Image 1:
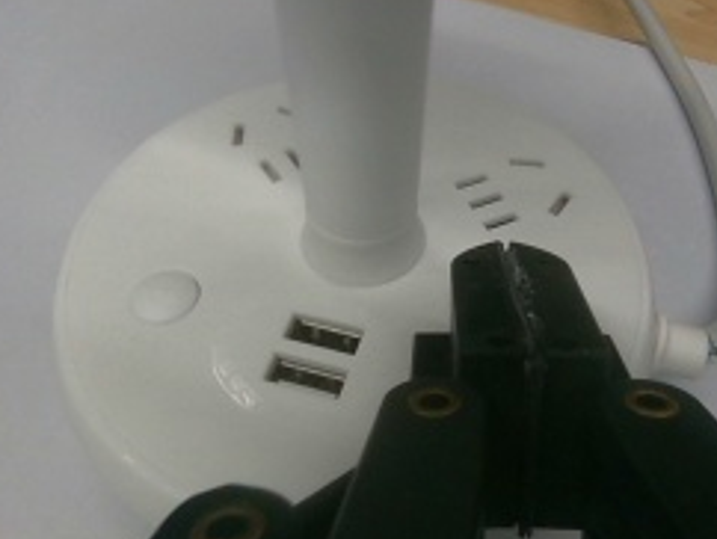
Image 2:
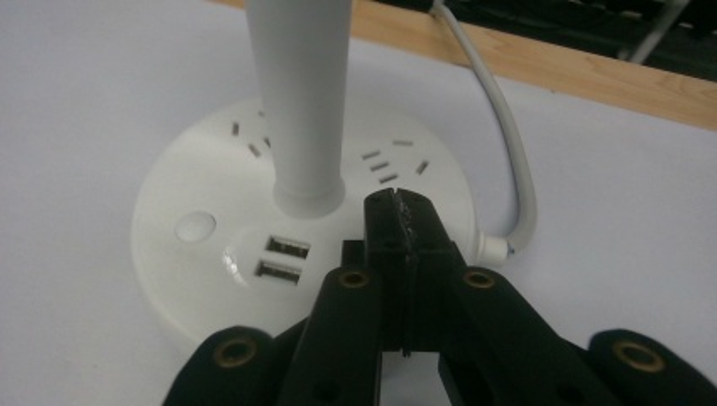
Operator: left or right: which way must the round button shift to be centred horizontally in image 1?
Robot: right
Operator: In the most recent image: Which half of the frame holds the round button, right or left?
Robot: left
